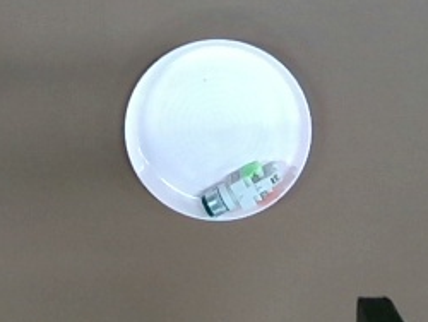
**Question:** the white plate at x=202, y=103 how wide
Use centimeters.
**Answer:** The real-world width of the white plate at x=202, y=103 is close to 18.4 centimeters.

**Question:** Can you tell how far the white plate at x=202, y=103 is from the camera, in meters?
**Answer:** The camera is separated from the white plate at x=202, y=103 by 0.665 meters.

